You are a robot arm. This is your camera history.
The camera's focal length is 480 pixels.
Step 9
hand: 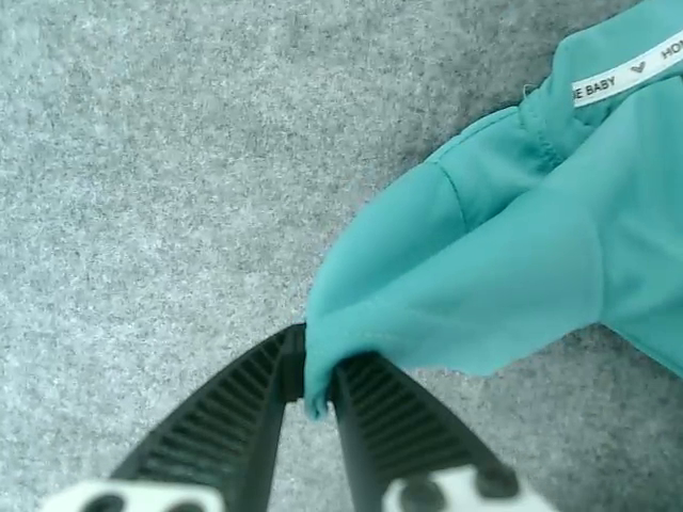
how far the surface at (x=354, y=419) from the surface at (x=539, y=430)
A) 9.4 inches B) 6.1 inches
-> B
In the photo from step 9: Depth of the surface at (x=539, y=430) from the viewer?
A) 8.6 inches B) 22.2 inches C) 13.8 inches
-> A
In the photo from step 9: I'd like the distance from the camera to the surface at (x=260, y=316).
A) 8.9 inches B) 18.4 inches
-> A
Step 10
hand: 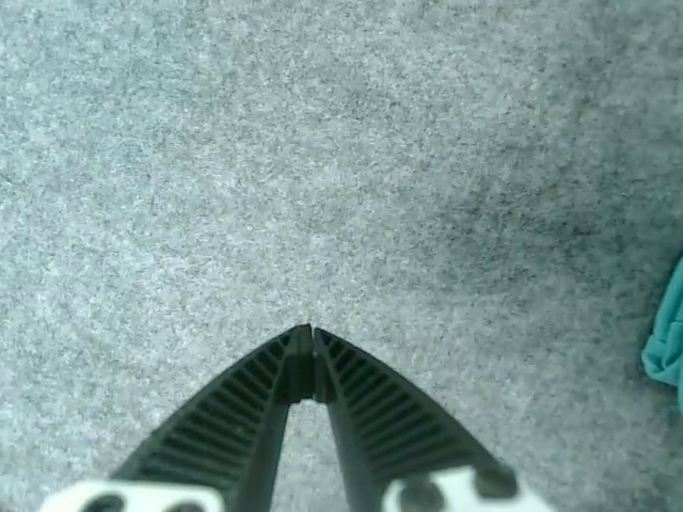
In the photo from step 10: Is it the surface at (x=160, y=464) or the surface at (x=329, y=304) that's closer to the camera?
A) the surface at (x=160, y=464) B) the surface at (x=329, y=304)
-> A
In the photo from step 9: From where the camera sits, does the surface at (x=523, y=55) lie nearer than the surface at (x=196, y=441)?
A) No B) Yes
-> A
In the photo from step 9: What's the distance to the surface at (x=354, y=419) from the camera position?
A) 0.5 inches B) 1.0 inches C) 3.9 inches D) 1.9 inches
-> C
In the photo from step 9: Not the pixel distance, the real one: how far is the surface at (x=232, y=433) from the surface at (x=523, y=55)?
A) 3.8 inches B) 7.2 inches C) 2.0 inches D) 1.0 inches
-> B
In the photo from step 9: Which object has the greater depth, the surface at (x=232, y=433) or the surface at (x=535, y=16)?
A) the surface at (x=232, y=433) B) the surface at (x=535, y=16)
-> B
